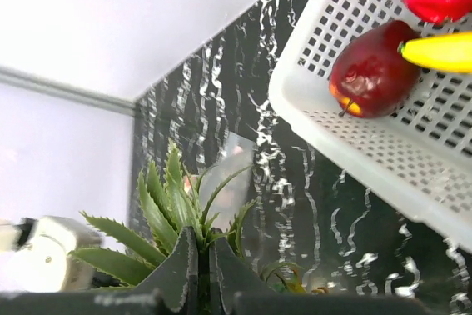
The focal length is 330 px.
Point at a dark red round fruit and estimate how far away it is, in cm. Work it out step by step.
Pixel: (372, 71)
Edges: (352, 40), (404, 98)
Size in pixels = √((404 − 352)² + (98 − 40)²) = 78 px
Real size ≈ 7.2 cm
Distance from the camera = focal length × real size ÷ size in pixels = 330 × 7.2 ÷ 78 = 30.5 cm
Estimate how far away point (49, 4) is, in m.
0.565
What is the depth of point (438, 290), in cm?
29.0
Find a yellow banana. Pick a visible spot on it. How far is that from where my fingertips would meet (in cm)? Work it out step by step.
Where the fingertips would meet: pixel (205, 236), depth ≈ 14.9 cm
Yellow banana: pixel (438, 52), depth ≈ 23.5 cm
Forward = object depth − fingertip depth = 23.5 − 14.9 = 8.6 cm
Right of the fingertips ≈ 16.9 cm
Down from the fingertips ≈ -12.2 cm
Distance = √(forward² + right² + down²) = √(8.6² + 16.9² + (-12.2)²) = 22.5 cm
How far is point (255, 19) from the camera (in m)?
0.539
